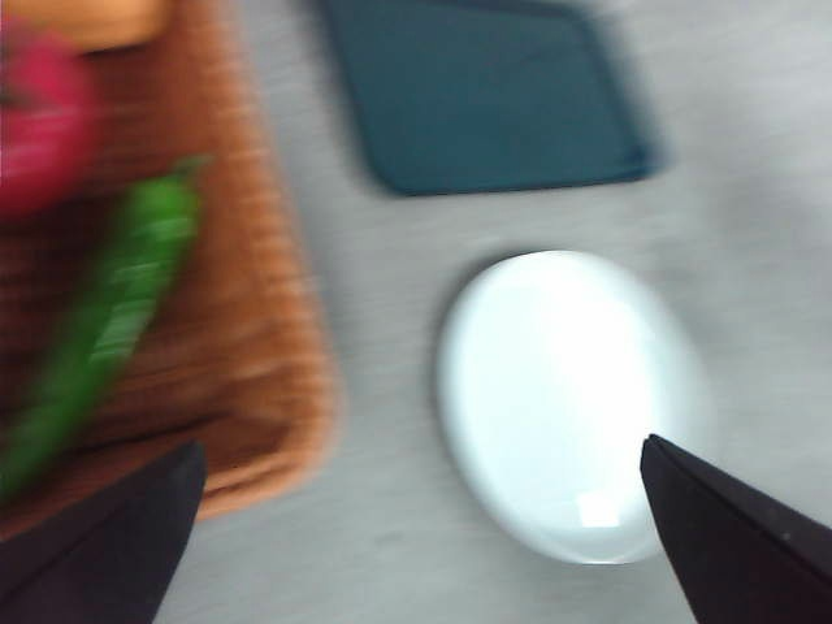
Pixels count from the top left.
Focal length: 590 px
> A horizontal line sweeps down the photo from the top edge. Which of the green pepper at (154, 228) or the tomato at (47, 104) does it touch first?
the tomato
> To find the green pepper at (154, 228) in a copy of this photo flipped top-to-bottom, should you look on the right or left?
left
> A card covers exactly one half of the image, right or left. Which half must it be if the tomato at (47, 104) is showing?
right
